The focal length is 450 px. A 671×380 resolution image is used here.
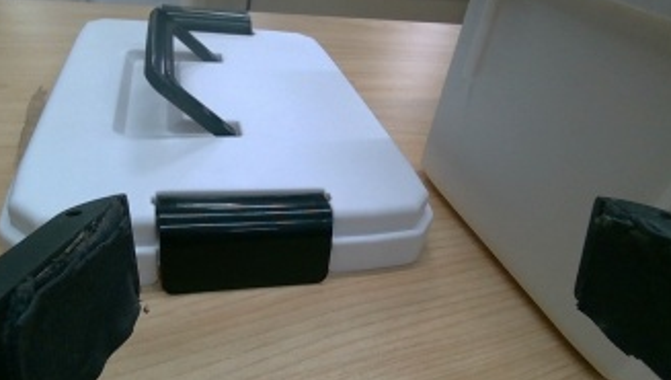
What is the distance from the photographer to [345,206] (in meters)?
0.184

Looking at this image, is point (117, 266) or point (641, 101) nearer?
point (117, 266)

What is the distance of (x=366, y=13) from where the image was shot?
65.08 inches

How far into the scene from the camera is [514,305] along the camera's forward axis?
0.196 meters

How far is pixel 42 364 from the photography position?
59 millimetres

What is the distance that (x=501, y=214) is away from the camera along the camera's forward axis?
0.688 feet

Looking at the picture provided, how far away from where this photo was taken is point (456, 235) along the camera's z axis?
0.229 meters

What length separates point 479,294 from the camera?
19.7 centimetres

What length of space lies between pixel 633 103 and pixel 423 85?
25.0 centimetres

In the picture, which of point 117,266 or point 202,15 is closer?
point 117,266

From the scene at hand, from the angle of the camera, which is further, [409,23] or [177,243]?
[409,23]

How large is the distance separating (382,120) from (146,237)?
20.6cm

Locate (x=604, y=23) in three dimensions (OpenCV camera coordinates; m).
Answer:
(0.093, -0.057, 0.160)

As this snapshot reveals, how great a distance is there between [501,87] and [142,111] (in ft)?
0.576

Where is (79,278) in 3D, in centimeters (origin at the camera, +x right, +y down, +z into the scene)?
(-4.1, 1.4, 6.8)

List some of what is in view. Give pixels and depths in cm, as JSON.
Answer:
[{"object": "black latch", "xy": [247, 237], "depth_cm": 16.7}]

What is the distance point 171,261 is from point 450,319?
0.112m

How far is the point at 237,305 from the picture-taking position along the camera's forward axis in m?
0.167
